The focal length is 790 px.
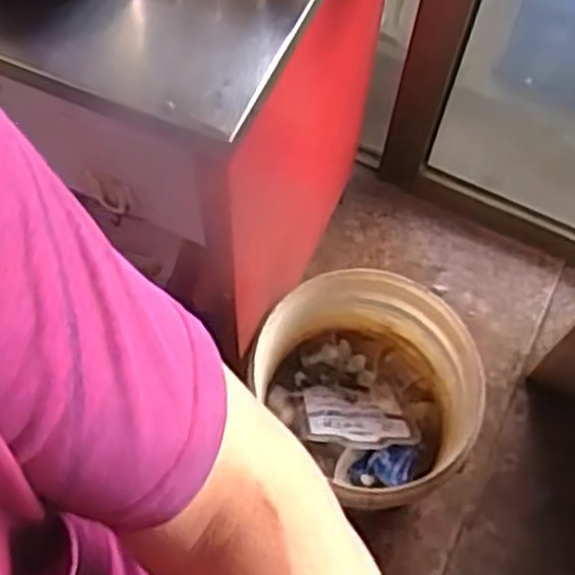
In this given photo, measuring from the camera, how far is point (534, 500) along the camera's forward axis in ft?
3.71

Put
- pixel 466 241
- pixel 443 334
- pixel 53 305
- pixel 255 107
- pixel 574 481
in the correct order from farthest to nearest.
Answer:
pixel 466 241 → pixel 574 481 → pixel 443 334 → pixel 255 107 → pixel 53 305

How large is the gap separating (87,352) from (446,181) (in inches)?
41.93

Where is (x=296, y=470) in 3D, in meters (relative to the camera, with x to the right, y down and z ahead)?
(0.002, 0.071, 0.326)

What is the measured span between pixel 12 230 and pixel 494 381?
104.8 cm

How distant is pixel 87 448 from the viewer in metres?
0.26

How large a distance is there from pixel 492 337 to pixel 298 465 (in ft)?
3.11

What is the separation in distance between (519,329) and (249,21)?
80.0 cm

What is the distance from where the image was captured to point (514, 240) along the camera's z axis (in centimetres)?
127.4

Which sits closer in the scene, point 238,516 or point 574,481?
point 238,516

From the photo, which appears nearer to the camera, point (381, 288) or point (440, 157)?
point (381, 288)

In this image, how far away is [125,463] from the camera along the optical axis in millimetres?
268

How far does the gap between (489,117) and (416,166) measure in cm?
13.4

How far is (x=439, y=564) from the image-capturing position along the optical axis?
1.11 meters

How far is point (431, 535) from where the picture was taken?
1.12 m

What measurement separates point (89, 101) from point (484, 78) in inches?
37.00

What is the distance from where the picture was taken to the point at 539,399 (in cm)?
119.7

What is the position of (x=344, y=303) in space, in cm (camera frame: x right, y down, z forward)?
(7.3, 1.7, 106.9)

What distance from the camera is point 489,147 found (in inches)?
47.31

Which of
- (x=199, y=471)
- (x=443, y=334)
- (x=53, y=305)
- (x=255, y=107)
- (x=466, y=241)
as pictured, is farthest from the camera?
(x=466, y=241)

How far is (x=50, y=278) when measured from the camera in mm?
244

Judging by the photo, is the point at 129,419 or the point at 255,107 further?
the point at 255,107

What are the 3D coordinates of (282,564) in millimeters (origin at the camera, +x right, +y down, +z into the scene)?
(-3, 99, 305)
